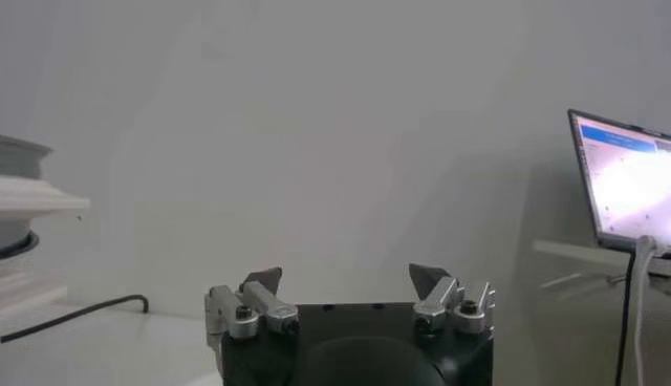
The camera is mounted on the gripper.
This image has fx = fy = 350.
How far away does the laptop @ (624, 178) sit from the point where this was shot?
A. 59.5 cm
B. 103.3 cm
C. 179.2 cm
A. 59.5 cm

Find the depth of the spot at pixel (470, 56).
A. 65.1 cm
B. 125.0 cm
A. 65.1 cm

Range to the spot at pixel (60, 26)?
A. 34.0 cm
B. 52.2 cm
B. 52.2 cm

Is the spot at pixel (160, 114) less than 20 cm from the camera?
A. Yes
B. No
B. No

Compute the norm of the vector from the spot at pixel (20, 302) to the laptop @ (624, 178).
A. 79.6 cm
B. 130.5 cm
A. 79.6 cm

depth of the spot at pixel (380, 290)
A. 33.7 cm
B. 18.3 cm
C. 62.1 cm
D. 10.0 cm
C. 62.1 cm

